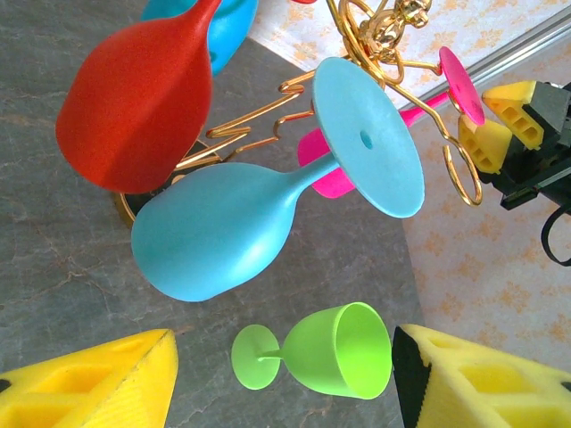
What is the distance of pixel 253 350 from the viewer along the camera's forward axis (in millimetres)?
430

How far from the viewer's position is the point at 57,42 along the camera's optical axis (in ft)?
1.30

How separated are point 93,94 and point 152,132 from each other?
3.6cm

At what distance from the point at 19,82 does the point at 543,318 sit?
86.4 cm

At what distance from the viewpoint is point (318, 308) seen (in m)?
0.53

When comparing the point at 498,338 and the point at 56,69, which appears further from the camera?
the point at 498,338

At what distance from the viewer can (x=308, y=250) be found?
562 mm

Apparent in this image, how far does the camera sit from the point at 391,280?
69.7 centimetres

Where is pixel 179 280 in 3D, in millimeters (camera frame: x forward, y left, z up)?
(215, 62, -40)

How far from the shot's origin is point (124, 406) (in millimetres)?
66

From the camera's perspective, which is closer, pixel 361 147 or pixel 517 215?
pixel 361 147

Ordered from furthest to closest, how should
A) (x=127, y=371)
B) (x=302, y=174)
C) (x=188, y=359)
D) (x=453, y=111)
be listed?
(x=453, y=111), (x=188, y=359), (x=302, y=174), (x=127, y=371)

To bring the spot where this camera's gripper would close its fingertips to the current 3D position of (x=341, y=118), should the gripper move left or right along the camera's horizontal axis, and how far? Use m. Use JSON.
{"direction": "right", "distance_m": 0.022}

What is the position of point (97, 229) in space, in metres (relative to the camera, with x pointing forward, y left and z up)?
(0.358, 0.188, -0.015)

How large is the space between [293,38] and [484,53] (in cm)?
42.6

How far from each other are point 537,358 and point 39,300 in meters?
0.78

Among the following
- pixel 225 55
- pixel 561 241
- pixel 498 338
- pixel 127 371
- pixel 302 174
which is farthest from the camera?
pixel 498 338

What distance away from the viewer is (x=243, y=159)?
532mm

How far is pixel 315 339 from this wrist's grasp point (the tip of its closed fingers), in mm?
240

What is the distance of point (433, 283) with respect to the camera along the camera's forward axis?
0.80 metres

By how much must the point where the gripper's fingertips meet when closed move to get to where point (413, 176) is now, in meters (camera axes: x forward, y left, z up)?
(0.069, -0.060, 0.053)

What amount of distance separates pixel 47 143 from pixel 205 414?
12.80 inches

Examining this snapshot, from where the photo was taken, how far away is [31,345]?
29.2 cm

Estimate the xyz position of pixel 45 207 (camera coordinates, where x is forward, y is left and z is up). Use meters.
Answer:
(0.332, 0.226, 0.007)

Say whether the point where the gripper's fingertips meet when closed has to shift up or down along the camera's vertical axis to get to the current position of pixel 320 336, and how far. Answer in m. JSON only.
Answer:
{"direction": "down", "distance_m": 0.074}

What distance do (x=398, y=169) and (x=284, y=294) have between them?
14.48 inches

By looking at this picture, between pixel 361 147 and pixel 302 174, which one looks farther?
pixel 302 174
